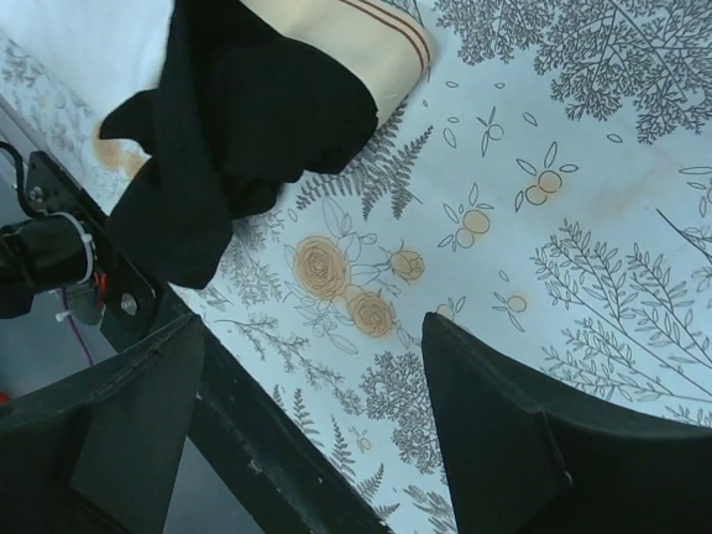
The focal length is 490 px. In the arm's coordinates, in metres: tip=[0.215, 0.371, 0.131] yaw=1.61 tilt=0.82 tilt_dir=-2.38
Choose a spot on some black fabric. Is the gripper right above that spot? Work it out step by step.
Black fabric: at (251, 108)
Where the gripper would land: (452, 246)
Gap right in the picture ≈ -0.079 m
Gap up in the picture ≈ 0.065 m
Picture right, in the arm's axes = (cos(yaw), sin(yaw)) = (cos(1.61), sin(1.61)) = (-0.039, 0.999)
Picture up, in the arm's axes = (-sin(yaw), cos(yaw)) = (-0.999, -0.039)
Move = gap right × picture right + gap up × picture up = -0.079 × (-0.039, 0.999) + 0.065 × (-0.999, -0.039) = (-0.062, -0.081) m
Target = tip + move = (0.215, 0.371) + (-0.062, -0.081) = (0.153, 0.290) m
Distance to move = √((-0.062)² + (-0.081)²) = 0.102 m
Lined up (within 0.02 m)? 0.102 ≥ 0.02, so no
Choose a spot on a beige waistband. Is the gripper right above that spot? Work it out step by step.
Beige waistband: at (372, 37)
Where the gripper would land: (452, 246)
Gap right in the picture ≈ -0.031 m
Gap up in the picture ≈ 0.094 m
Picture right, in the arm's axes = (cos(yaw), sin(yaw)) = (cos(1.61), sin(1.61)) = (-0.039, 0.999)
Picture up, in the arm's axes = (-sin(yaw), cos(yaw)) = (-0.999, -0.039)
Move = gap right × picture right + gap up × picture up = -0.031 × (-0.039, 0.999) + 0.094 × (-0.999, -0.039) = (-0.093, -0.035) m
Target = tip + move = (0.215, 0.371) + (-0.093, -0.035) = (0.122, 0.336) m
Distance to move = √((-0.093)² + (-0.035)²) = 0.099 m
Lined up (within 0.02 m)? 0.099 ≥ 0.02, so no
